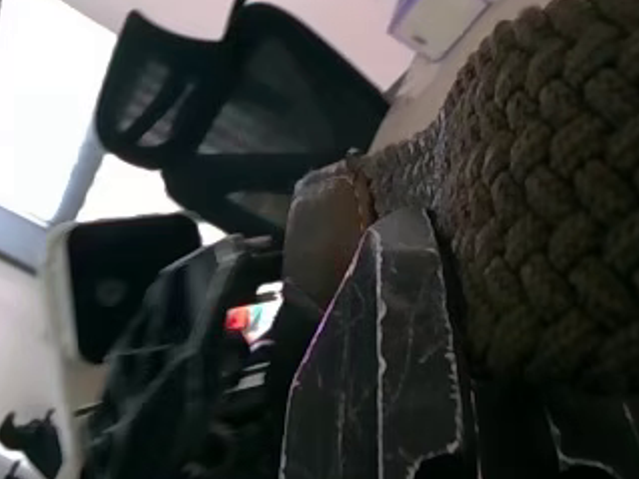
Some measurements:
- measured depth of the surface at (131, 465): 169 mm
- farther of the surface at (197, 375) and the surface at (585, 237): the surface at (197, 375)
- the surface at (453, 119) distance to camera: 83 mm
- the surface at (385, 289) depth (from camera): 73 mm
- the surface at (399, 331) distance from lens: 68 mm
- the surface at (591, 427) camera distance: 65 mm
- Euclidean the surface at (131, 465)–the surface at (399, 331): 116 mm
